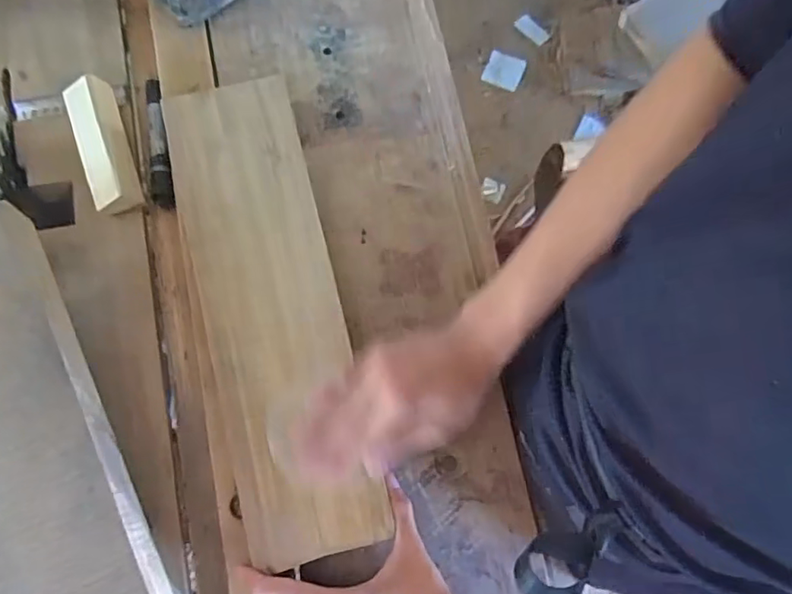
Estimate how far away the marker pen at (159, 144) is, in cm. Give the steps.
Opposite edges: (148, 79), (163, 209)
Actual size parallel to the image plane ≈ 12.7 cm
Size in the image = √((163 - 148)² + (209 - 79)²) = 131 px
Focal length ≈ 560 px
Distance = focal length · actual size / size in the image = 560 · 12.7 / 131 = 54.3 cm
